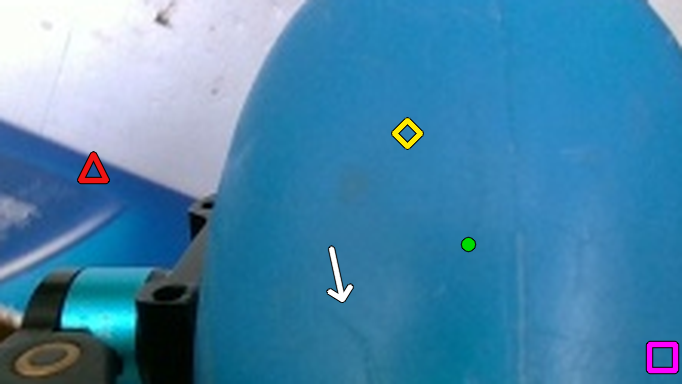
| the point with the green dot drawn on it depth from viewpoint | 0.06 metres |
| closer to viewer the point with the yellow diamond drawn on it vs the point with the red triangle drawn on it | The point with the yellow diamond drawn on it |
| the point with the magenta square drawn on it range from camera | 0.06 metres |
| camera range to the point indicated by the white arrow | 0.06 metres |
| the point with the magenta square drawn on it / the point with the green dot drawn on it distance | 0.02 metres |
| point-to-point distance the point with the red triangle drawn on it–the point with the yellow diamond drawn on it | 0.31 metres |
